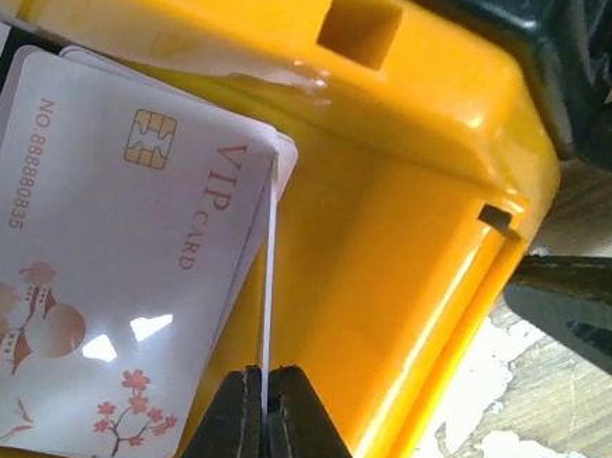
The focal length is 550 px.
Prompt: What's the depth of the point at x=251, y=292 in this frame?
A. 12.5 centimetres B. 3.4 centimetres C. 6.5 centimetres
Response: A.

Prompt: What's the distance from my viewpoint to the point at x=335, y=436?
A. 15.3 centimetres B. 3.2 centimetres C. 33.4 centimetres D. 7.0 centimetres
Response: D.

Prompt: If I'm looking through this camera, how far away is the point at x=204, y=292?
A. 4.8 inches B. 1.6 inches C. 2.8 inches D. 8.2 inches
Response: A.

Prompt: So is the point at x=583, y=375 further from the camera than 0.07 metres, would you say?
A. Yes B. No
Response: A.

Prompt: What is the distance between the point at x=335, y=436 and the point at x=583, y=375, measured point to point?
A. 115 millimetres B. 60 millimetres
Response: A.

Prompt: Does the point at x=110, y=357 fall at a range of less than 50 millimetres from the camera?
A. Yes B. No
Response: B.

